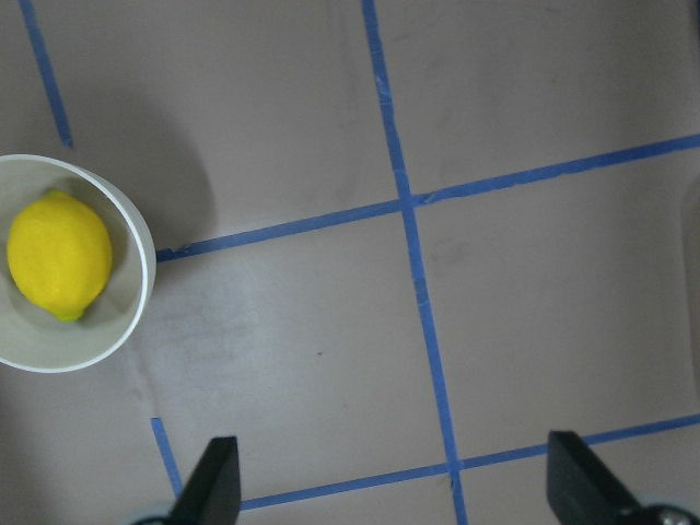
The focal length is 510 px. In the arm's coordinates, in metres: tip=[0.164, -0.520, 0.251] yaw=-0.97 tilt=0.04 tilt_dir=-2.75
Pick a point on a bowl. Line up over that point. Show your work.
Bowl: pixel (37, 343)
Spot straight below the gripper: (370, 284)
Error right in the picture ≈ -0.246 m
Error up in the picture ≈ -0.028 m
Picture right, in the arm's axes = (cos(yaw), sin(yaw)) = (cos(-0.97), sin(-0.97)) = (0.565, -0.825)
Picture up, in the arm's axes = (-sin(yaw), cos(yaw)) = (0.825, 0.565)
Move = error right × picture right + error up × picture up = -0.246 × (0.565, -0.825) + (-0.028) × (0.825, 0.565) = (-0.162, 0.187) m
Target = tip + move = (0.164, -0.520) + (-0.162, 0.187) = (0.002, -0.333) m
Length of the move = √((-0.162)² + 0.187²) = 0.247 m
Lined up before the move (within 0.02 m)? 0.247 ≥ 0.02, so no
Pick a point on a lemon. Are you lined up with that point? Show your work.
Lemon: pixel (59, 246)
Spot straight below the gripper: (370, 284)
Error right in the picture ≈ -0.214 m
Error up in the picture ≈ 0.045 m
Picture right, in the arm's axes = (cos(yaw), sin(yaw)) = (cos(-0.97), sin(-0.97)) = (0.565, -0.825)
Picture up, in the arm's axes = (-sin(yaw), cos(yaw)) = (0.825, 0.565)
Move = error right × picture right + error up × picture up = -0.214 × (0.565, -0.825) + 0.045 × (0.825, 0.565) = (-0.084, 0.202) m
Target = tip + move = (0.164, -0.520) + (-0.084, 0.202) = (0.080, -0.318) m
Length of the move = √((-0.084)² + 0.202²) = 0.219 m
Lined up (within 0.02 m)? 0.219 ≥ 0.02, so no
